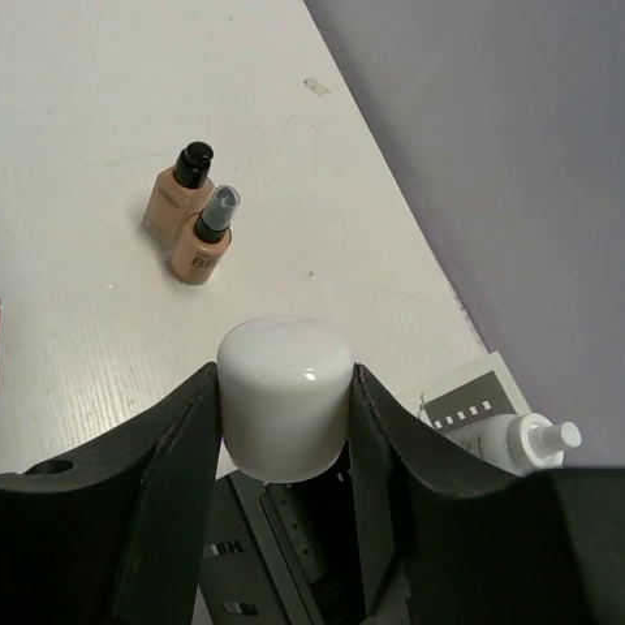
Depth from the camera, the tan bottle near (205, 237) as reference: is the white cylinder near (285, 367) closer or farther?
closer
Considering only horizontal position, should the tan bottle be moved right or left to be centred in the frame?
right
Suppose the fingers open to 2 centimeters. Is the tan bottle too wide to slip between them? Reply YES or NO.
YES
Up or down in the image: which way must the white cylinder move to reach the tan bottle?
up
